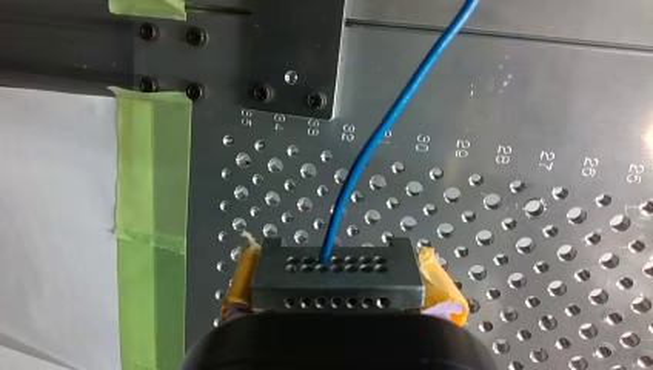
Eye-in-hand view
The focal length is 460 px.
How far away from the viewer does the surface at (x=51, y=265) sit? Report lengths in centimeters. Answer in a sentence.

In camera coordinates, the surface at (x=51, y=265) has a depth of 32.7 centimeters.

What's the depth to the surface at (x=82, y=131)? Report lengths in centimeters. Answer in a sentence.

From where the picture was taken, the surface at (x=82, y=131) is about 29.3 centimeters away.

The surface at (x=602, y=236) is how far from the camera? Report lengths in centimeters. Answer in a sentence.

The range from the camera to the surface at (x=602, y=236) is 23.1 centimeters.

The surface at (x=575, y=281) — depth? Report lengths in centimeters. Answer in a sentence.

The distance between the lens and the surface at (x=575, y=281) is 23.9 centimeters.

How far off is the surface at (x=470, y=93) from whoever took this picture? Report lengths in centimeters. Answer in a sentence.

Seen from the camera, the surface at (x=470, y=93) lies at a depth of 23.0 centimeters.

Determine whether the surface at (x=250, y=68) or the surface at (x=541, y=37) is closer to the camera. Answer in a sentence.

Comparing the surface at (x=250, y=68) with the surface at (x=541, y=37), the nearer to the camera is the surface at (x=541, y=37).

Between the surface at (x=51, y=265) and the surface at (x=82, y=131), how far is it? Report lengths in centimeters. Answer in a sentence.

Between the surface at (x=82, y=131) and the surface at (x=51, y=265), the distance is 10.3 centimeters.

